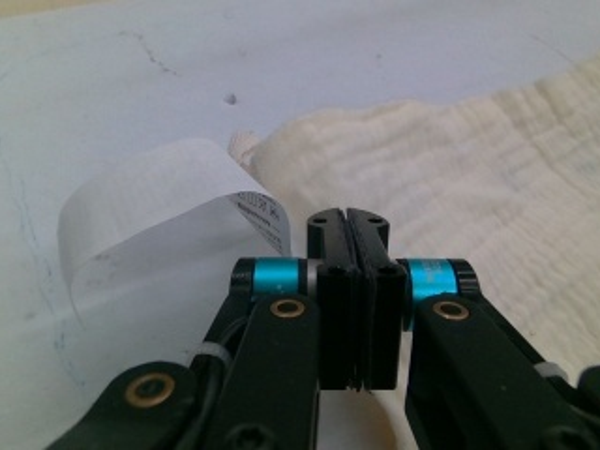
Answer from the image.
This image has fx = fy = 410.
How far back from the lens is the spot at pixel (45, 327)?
The spot at pixel (45, 327) sits about 12.2 centimeters away.
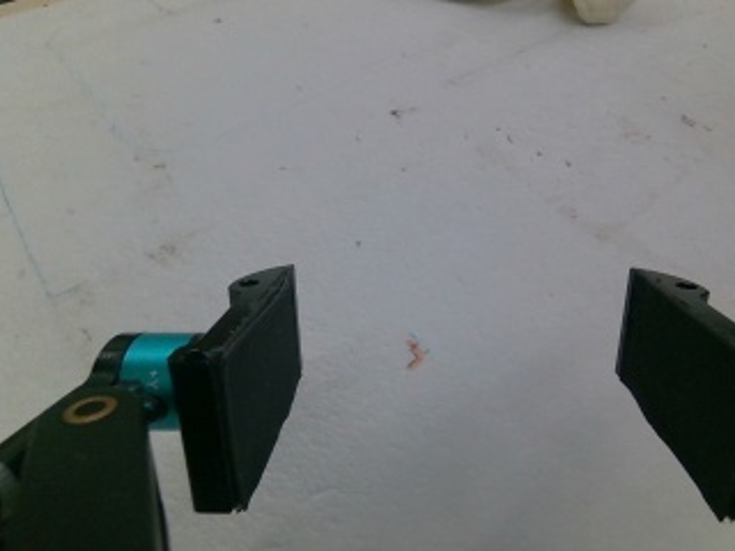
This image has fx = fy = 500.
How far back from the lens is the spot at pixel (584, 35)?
The spot at pixel (584, 35) sits about 30.3 centimeters away.
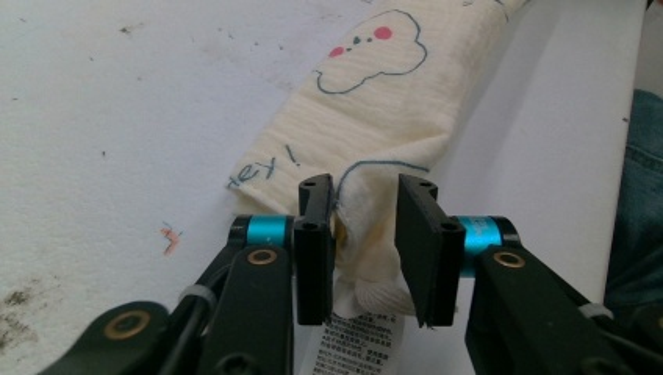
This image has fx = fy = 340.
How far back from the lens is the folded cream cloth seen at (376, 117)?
The folded cream cloth seen at (376, 117) sits about 14.1 centimeters away.
